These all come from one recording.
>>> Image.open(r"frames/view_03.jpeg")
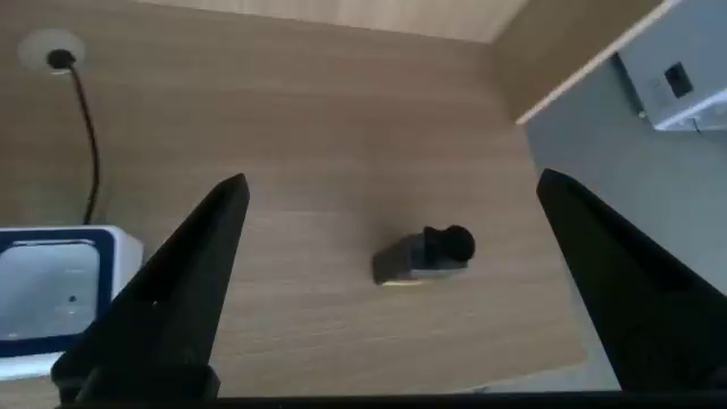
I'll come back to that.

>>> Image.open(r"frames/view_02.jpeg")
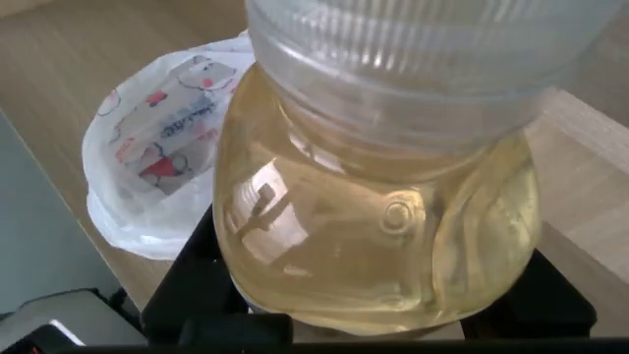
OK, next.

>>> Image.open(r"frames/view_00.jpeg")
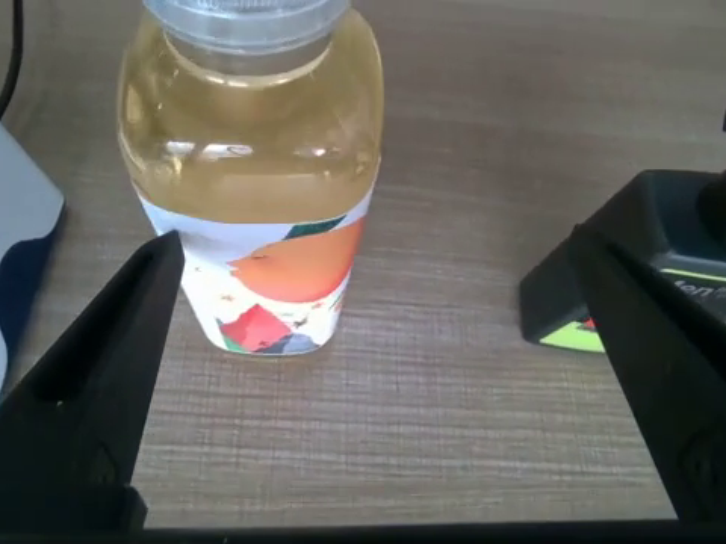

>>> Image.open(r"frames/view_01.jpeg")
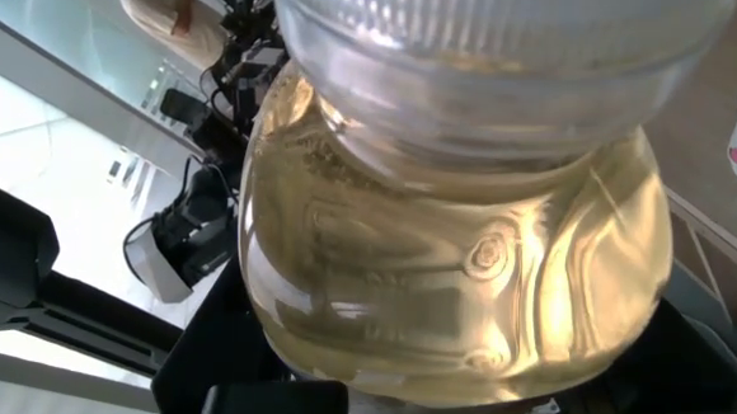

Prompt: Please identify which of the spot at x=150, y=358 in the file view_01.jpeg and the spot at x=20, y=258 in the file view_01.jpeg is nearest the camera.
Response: Between the spot at x=150, y=358 in the file view_01.jpeg and the spot at x=20, y=258 in the file view_01.jpeg, the one that comes first in depth is the spot at x=20, y=258 in the file view_01.jpeg.

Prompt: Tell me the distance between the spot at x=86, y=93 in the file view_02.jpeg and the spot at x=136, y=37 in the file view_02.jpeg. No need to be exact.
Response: The straight-line distance between the spot at x=86, y=93 in the file view_02.jpeg and the spot at x=136, y=37 in the file view_02.jpeg is 13cm.

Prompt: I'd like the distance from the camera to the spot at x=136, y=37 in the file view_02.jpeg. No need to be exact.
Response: The spot at x=136, y=37 in the file view_02.jpeg sits 53cm from the camera.

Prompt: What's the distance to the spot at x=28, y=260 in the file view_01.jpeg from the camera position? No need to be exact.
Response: The spot at x=28, y=260 in the file view_01.jpeg lies at roughly 26cm from the camera.

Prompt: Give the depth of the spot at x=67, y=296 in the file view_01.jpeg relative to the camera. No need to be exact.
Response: The camera sees the spot at x=67, y=296 in the file view_01.jpeg at a depth of 30cm.

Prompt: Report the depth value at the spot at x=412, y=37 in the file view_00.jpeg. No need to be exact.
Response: Seen from the camera, the spot at x=412, y=37 in the file view_00.jpeg lies at a depth of 31cm.

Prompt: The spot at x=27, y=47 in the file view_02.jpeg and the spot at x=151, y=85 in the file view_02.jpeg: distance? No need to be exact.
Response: The vector from the spot at x=27, y=47 in the file view_02.jpeg to the spot at x=151, y=85 in the file view_02.jpeg has a length of 23cm.

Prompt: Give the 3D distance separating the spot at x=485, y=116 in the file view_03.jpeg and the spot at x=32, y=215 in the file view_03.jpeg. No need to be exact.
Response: From the spot at x=485, y=116 in the file view_03.jpeg to the spot at x=32, y=215 in the file view_03.jpeg it is 54cm.

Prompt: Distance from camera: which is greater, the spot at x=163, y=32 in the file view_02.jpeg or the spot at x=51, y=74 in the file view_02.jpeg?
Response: From the camera's viewpoint, the farther of the spot at x=163, y=32 in the file view_02.jpeg and the spot at x=51, y=74 in the file view_02.jpeg is the spot at x=163, y=32 in the file view_02.jpeg.

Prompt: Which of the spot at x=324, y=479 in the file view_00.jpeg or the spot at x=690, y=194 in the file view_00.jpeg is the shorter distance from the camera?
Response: From the camera's viewpoint, the closer of the spot at x=324, y=479 in the file view_00.jpeg and the spot at x=690, y=194 in the file view_00.jpeg is the spot at x=690, y=194 in the file view_00.jpeg.

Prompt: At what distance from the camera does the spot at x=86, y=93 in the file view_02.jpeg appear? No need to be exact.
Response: From where the picture was taken, the spot at x=86, y=93 in the file view_02.jpeg is about 46cm away.

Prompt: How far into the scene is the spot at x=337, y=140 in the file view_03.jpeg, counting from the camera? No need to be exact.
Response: The spot at x=337, y=140 in the file view_03.jpeg sits 45cm from the camera.

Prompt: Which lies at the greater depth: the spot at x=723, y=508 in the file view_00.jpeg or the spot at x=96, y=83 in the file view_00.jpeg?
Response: Ranking the spot at x=723, y=508 in the file view_00.jpeg and the spot at x=96, y=83 in the file view_00.jpeg by depth, the farther comes out as the spot at x=96, y=83 in the file view_00.jpeg.

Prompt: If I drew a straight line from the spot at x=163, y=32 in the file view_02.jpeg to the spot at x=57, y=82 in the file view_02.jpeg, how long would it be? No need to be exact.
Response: From the spot at x=163, y=32 in the file view_02.jpeg to the spot at x=57, y=82 in the file view_02.jpeg it is 18cm.

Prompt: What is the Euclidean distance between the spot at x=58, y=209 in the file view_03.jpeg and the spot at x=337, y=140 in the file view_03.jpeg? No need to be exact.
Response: The Euclidean distance from the spot at x=58, y=209 in the file view_03.jpeg to the spot at x=337, y=140 in the file view_03.jpeg measures 29cm.

